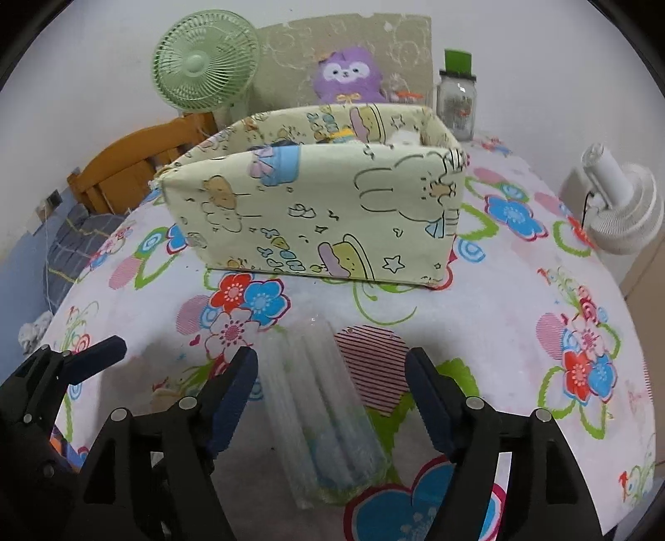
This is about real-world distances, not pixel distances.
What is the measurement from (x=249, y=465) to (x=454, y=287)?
175 millimetres

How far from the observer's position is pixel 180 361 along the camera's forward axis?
0.153m

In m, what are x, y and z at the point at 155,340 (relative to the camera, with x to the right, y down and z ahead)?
(-0.140, 0.044, 0.167)

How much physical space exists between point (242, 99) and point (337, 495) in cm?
60.0

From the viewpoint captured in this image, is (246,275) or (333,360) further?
(246,275)

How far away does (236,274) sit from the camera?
20.2 centimetres

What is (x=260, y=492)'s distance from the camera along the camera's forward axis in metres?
0.097

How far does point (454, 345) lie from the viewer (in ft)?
0.463

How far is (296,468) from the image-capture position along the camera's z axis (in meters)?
0.106

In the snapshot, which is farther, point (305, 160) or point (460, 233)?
point (460, 233)

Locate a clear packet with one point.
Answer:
(324, 408)

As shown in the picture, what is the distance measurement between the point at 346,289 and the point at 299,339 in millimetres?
48

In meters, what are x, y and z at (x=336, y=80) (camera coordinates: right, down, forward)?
(0.011, -0.387, 0.371)

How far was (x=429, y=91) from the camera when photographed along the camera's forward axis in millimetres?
424

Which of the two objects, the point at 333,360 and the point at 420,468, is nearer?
the point at 420,468

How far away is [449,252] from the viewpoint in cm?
14.1

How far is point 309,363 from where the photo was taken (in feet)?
0.479

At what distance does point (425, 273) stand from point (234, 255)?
0.136m
